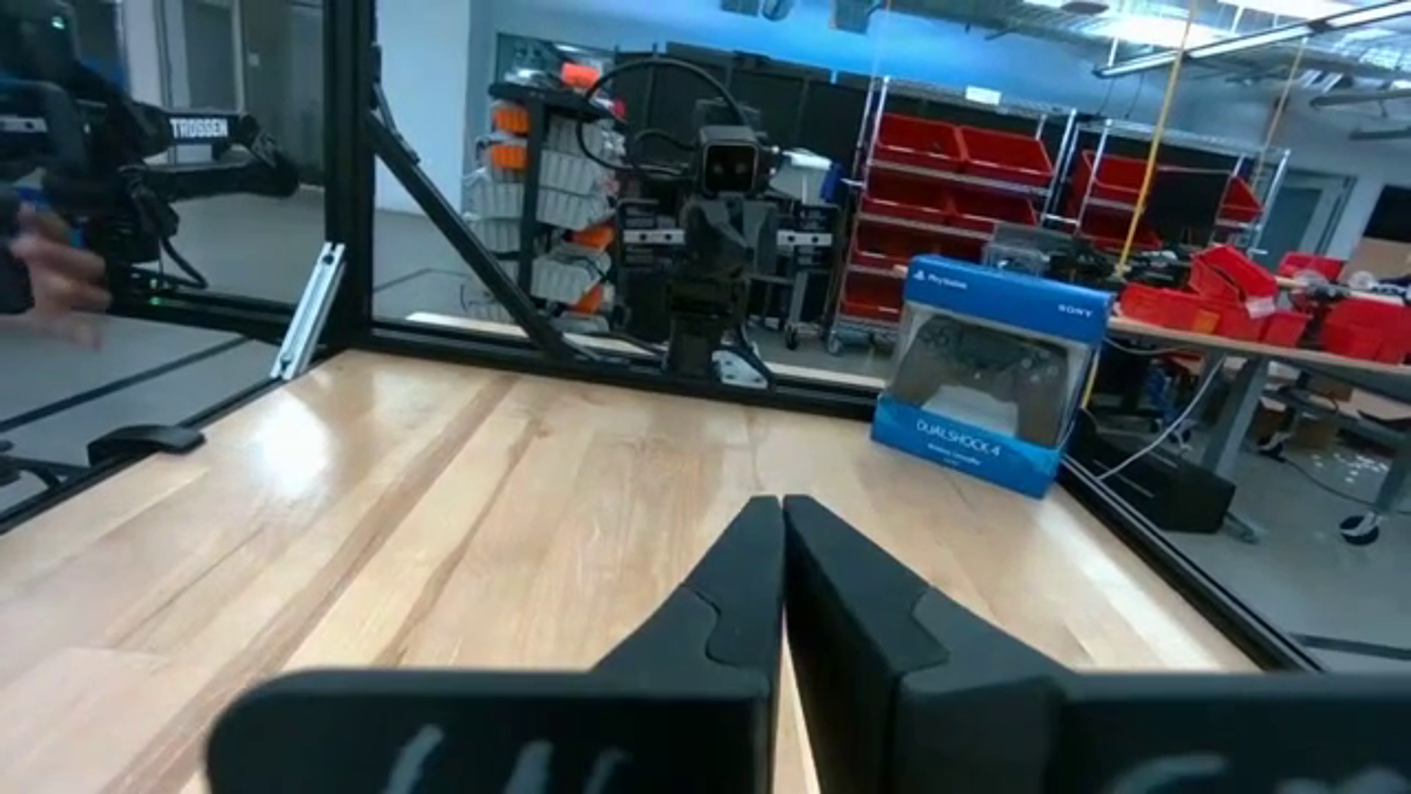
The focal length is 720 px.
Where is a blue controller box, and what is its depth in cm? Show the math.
Location: (1002, 329)
Edge pixels: (967, 471), (1014, 274)
Span in the image = √((1014 − 967)² + (471 − 274)²) = 203 px
Real span ≈ 17.9 cm
Distance from the camera = focal length × real span ÷ span in the image = 720 × 17.9 ÷ 203 = 63.5 cm
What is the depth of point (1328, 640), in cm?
194.4
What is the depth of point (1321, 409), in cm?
323.9
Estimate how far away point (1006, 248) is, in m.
2.665
